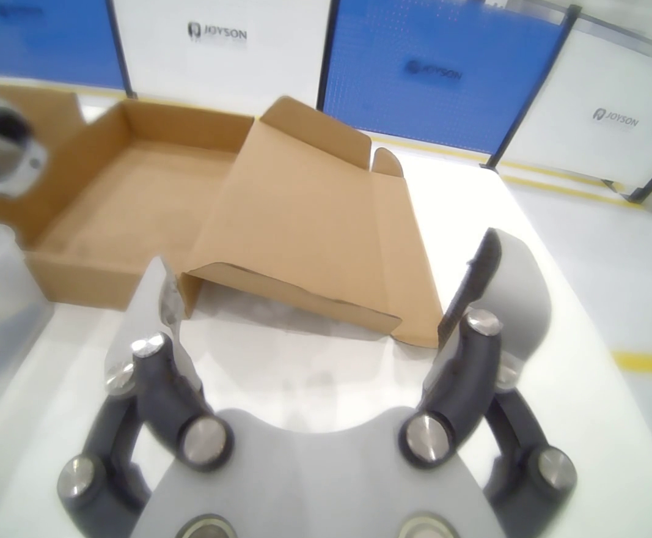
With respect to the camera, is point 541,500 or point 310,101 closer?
point 541,500

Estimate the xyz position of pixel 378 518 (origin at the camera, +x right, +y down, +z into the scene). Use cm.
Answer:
(0.9, 4.2, 5.1)

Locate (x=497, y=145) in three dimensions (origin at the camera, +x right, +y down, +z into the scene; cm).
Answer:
(142.3, -101.6, 233.2)

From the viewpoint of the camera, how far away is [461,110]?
212.9 cm

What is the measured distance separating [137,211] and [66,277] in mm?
144

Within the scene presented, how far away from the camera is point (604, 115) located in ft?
6.900

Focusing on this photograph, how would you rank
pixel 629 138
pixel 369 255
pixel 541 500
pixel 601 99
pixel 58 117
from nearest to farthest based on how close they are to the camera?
pixel 541 500 < pixel 369 255 < pixel 58 117 < pixel 601 99 < pixel 629 138

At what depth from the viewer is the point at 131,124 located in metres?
0.443

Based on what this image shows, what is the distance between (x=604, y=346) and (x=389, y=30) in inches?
84.79

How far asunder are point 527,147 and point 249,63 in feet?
7.656

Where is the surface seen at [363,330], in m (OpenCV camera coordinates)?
(0.037, 0.064, 0.311)

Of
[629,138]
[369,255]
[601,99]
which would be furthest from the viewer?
[629,138]

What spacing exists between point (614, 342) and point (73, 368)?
212.9 centimetres

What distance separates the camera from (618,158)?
2.374 m

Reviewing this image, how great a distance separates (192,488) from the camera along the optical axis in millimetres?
55

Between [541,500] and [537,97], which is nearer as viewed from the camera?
[541,500]

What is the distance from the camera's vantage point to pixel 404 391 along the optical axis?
0.278 meters

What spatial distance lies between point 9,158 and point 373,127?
2399 millimetres

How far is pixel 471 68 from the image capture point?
6.212 feet

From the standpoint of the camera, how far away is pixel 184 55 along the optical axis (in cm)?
193.0

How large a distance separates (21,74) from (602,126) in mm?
4752

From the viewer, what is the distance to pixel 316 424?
250 millimetres

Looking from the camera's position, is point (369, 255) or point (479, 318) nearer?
point (479, 318)
